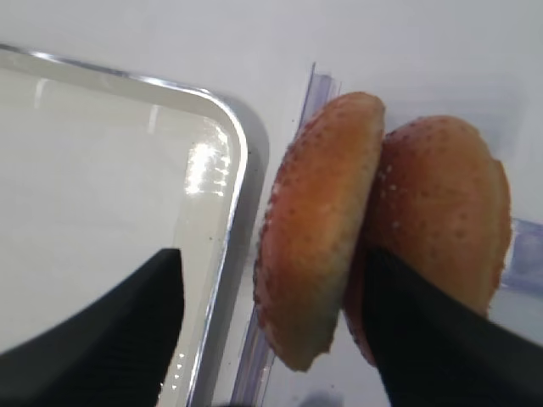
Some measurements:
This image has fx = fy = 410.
What would a ruler say the smaller speckled bun @ x=327, y=171 is, lengthwise?
A: 8.3 cm B: 20.7 cm C: 13.1 cm D: 32.6 cm
A
From the camera, how far is the smaller speckled bun @ x=327, y=171?
A: 46.6 cm B: 96.1 cm C: 10.9 cm D: 22.6 cm
C
